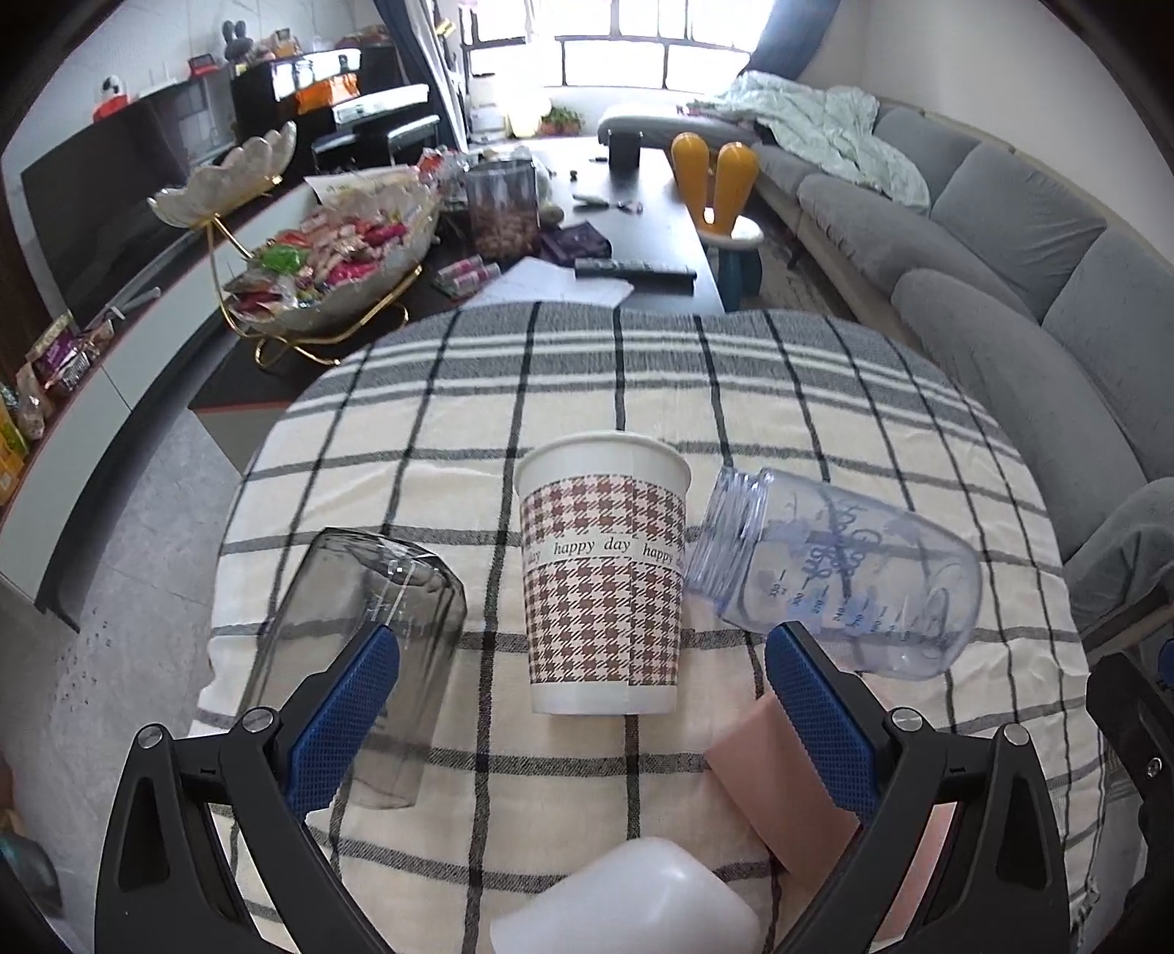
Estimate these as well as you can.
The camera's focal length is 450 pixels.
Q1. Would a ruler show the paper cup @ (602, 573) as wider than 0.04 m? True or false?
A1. true

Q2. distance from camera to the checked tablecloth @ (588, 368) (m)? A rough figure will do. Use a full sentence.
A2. Measured from the camera, the checked tablecloth is 0.28 m away.

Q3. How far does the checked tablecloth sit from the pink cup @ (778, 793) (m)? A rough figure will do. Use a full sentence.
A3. The distance from the pink cup @ (778, 793) to the checked tablecloth is 0.25 m.

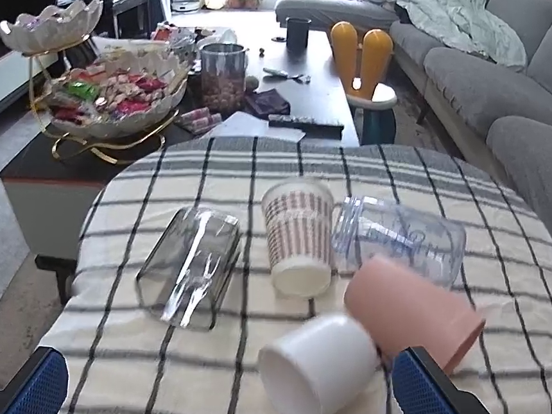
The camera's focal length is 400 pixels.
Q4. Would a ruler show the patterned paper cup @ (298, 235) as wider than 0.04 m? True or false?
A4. true

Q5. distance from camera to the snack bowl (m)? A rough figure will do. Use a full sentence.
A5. Measured from the camera, the snack bowl is 0.69 m away.

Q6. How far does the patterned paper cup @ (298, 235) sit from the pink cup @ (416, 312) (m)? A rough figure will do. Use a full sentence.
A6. The distance from the pink cup @ (416, 312) to the patterned paper cup @ (298, 235) is 0.12 m.

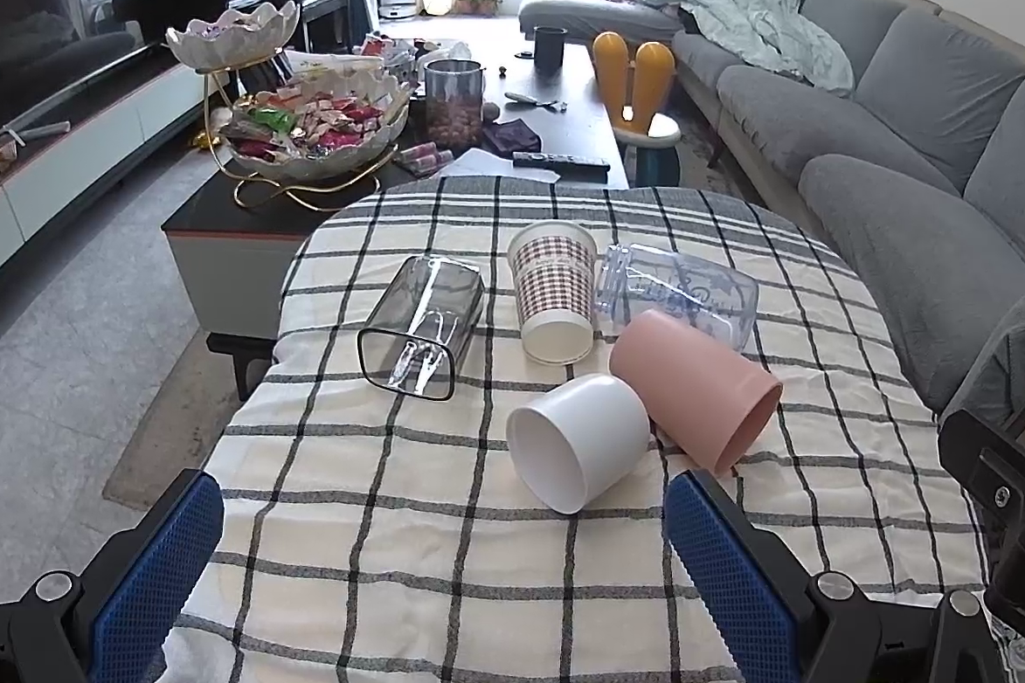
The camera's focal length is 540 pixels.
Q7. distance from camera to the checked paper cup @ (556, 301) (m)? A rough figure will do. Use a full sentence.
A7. Measured from the camera, the checked paper cup @ (556, 301) is 0.36 m away.

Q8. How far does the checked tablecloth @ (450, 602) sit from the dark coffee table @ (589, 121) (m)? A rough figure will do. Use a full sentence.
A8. The distance from the dark coffee table to the checked tablecloth is 0.97 m.

